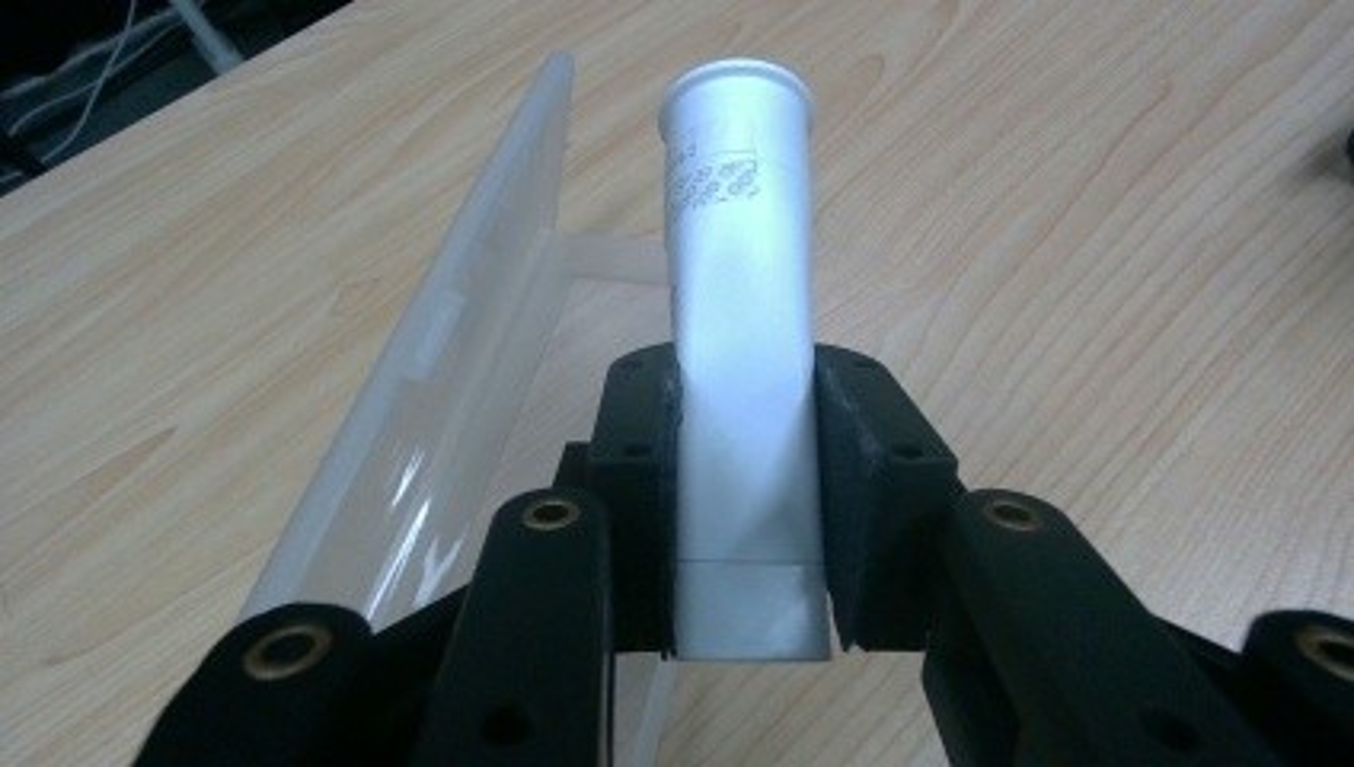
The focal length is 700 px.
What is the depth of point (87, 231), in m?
0.30
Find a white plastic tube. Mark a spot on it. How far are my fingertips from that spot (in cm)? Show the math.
Where the fingertips would meet: pixel (736, 430), depth ≈ 11.4 cm
White plastic tube: pixel (745, 151), depth ≈ 10.6 cm
Forward = object depth − fingertip depth = 10.6 − 11.4 = -0.8 cm
Right of the fingertips ≈ 0.1 cm
Down from the fingertips ≈ -4.3 cm
Straight-line distance = √(forward² + right² + down²) = √((-0.8)² + 0.1² + (-4.3)²) = 4.4 cm
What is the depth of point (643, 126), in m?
0.28
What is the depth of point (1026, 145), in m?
0.24
